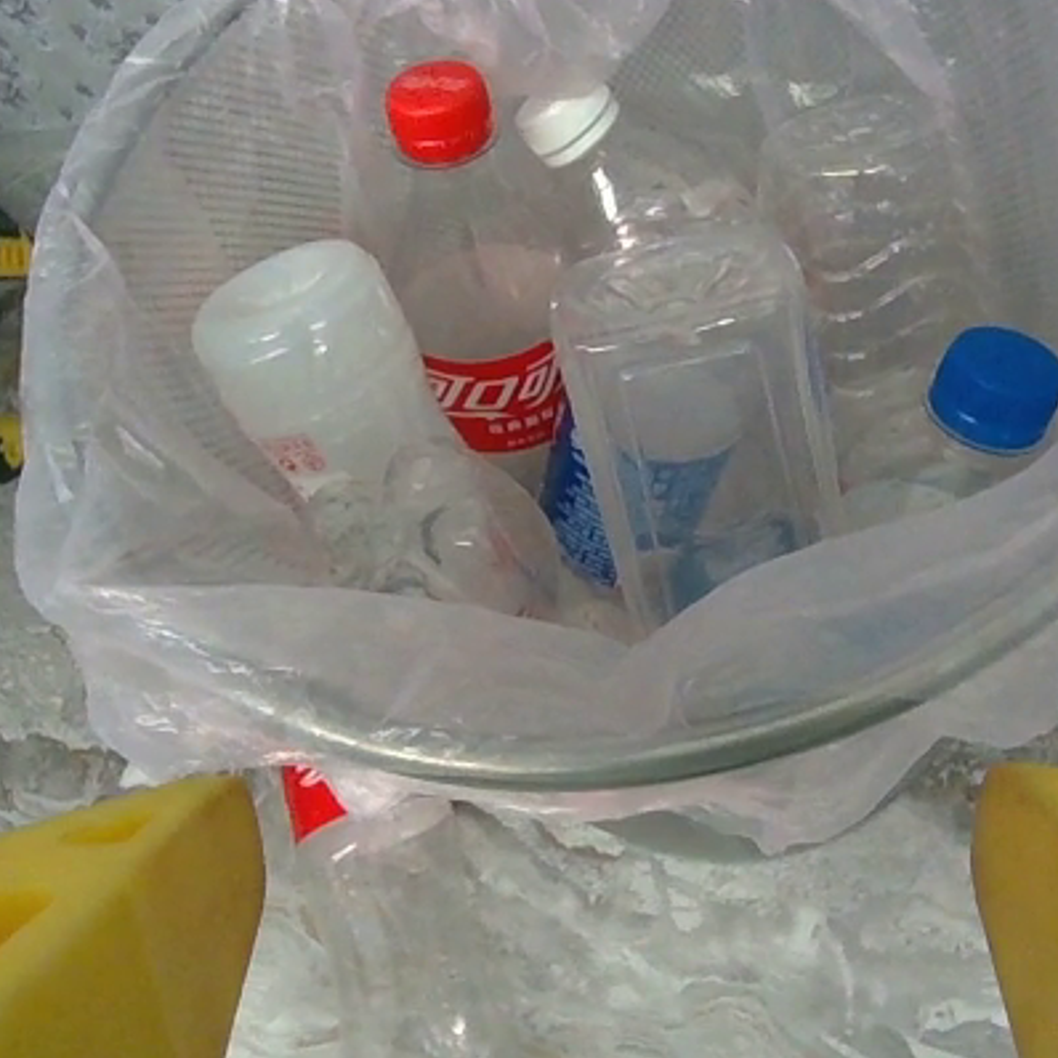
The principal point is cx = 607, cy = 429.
Can you work out the 3D position of the bottle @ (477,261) relative to the camera? Please use x forward, y left, z up and give the numbers in centimeters.

(33.2, 4.1, 5.3)

